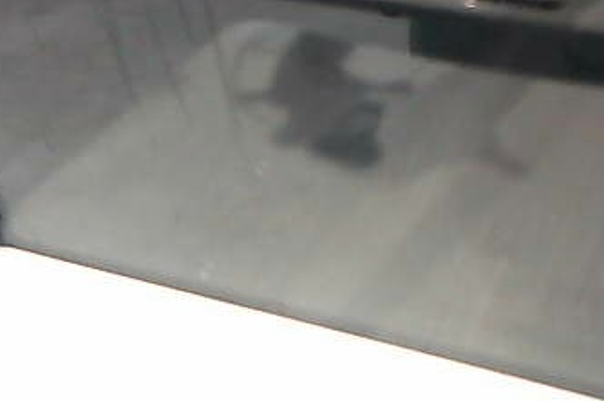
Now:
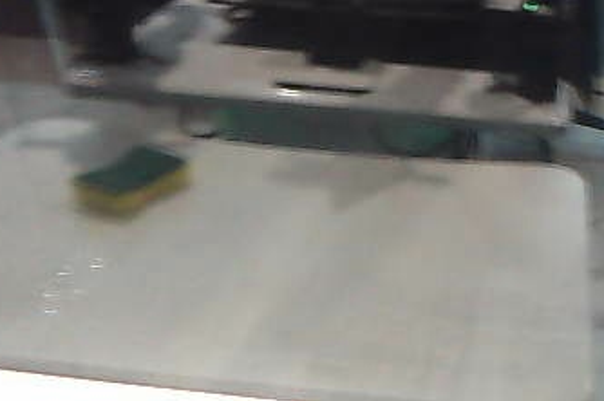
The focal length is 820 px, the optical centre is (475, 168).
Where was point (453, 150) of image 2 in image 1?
out of view
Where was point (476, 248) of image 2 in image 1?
out of view
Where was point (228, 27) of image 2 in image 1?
out of view
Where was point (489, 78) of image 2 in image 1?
out of view
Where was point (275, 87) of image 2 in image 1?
out of view
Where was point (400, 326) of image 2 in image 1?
[578, 293]
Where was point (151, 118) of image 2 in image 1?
[345, 25]
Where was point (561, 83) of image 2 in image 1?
out of view
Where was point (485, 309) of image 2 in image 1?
out of view
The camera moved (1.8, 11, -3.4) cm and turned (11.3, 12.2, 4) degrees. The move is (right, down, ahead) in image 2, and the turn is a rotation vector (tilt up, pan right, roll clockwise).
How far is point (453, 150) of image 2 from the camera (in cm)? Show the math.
Same point in image 1: out of view, so can't triangulate
Depth by eye ≈ 108.6 cm
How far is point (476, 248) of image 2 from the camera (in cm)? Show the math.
Same point in image 1: out of view, so can't triangulate
Depth by eye ≈ 85.2 cm
